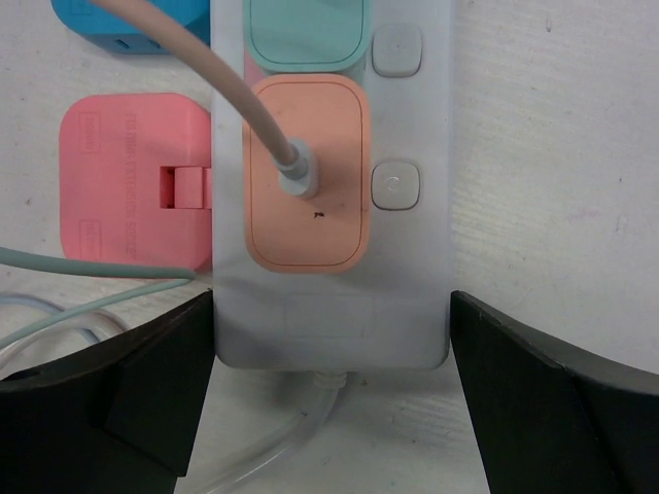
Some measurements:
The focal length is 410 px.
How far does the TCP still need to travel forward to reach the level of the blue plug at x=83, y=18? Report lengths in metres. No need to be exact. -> 0.07 metres.
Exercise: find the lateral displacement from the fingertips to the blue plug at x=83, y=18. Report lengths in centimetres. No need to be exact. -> Left 9 centimetres.
